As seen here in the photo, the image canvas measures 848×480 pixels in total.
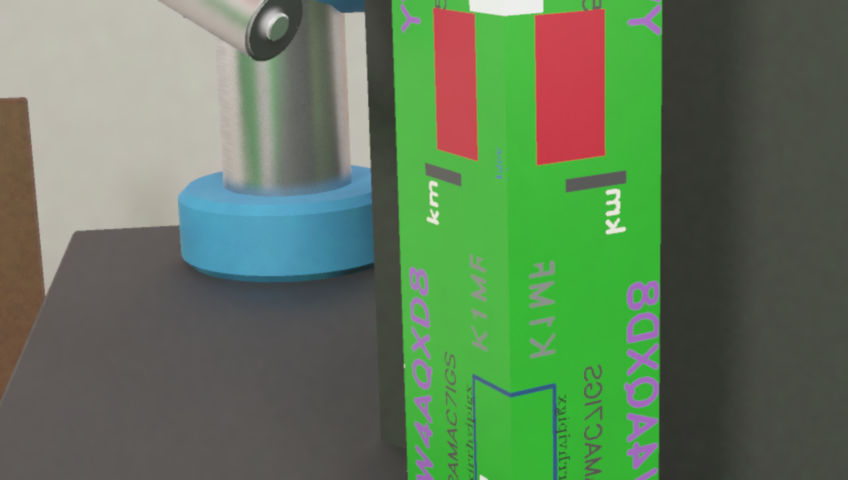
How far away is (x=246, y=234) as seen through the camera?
2.266 ft

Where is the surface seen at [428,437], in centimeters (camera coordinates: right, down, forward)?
(0.1, 4.5, 36.1)

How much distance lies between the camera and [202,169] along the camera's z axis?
3.700m

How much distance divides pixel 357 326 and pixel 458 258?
0.296 meters

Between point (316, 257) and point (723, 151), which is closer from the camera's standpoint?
point (723, 151)

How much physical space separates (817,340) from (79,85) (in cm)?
356.1

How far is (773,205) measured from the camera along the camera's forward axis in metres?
0.385

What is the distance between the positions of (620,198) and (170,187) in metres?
3.484

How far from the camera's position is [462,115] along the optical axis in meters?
0.327

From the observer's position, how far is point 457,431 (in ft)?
1.143

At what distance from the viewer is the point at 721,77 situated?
388mm

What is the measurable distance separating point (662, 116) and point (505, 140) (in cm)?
10.1

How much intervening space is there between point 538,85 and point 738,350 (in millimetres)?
119

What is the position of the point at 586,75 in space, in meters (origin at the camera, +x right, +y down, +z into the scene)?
(0.033, -0.033, 0.319)

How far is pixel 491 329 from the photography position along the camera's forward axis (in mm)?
329

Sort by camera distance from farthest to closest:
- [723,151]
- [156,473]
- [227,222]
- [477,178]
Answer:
[227,222]
[156,473]
[723,151]
[477,178]

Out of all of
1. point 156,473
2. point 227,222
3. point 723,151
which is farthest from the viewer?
point 227,222

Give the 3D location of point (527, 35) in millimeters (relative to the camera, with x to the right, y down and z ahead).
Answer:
(20, -40, 311)

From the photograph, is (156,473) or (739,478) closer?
(739,478)

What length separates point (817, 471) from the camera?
391 millimetres

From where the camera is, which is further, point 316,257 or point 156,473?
point 316,257

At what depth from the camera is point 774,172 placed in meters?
0.383
